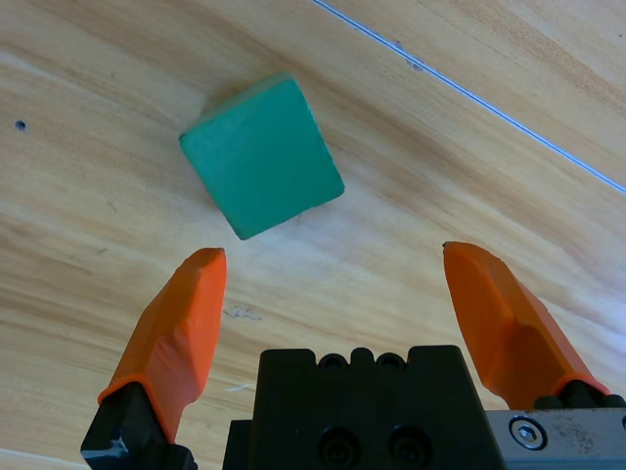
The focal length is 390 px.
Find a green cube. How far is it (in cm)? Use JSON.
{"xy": [261, 157], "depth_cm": 12.0}
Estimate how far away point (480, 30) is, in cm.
14.7
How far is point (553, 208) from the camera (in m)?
0.186
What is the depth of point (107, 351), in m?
0.199
